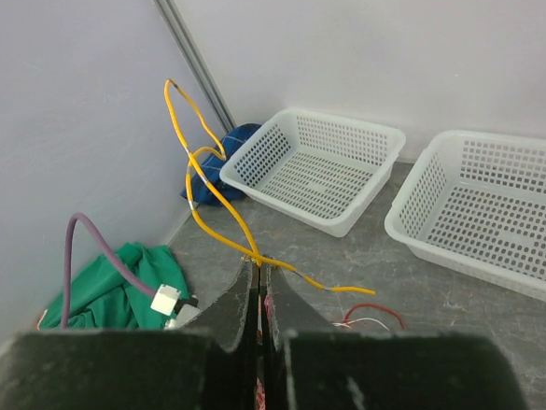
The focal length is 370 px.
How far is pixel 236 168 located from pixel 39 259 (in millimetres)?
460

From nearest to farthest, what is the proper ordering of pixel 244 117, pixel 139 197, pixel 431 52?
pixel 431 52, pixel 139 197, pixel 244 117

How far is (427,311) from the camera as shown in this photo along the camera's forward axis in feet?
1.931

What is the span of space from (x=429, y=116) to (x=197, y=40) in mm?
573

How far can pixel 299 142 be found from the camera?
95.0 centimetres

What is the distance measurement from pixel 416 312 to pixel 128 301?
0.569 metres

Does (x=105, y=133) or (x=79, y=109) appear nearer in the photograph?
(x=79, y=109)

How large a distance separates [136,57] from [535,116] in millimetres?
798

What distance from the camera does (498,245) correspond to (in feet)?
2.015

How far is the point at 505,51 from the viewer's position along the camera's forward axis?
0.575 m

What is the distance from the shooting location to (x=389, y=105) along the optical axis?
29.86 inches

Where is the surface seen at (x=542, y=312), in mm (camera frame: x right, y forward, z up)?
(394, 533, -157)

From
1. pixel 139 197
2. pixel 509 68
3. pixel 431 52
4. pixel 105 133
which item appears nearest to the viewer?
pixel 509 68

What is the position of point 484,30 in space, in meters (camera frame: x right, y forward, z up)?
(0.326, 0.567, 0.269)

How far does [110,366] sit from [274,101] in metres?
0.936

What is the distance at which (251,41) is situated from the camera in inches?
32.16

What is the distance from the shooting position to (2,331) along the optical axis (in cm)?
70.2

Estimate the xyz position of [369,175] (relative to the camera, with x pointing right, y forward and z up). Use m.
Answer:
(0.213, 0.816, 0.066)

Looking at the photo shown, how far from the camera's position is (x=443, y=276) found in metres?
0.616

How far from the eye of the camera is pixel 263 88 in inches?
35.82

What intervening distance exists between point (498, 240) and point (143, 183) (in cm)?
76.4

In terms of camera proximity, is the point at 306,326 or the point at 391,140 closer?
the point at 306,326

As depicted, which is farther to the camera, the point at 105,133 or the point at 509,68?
the point at 105,133
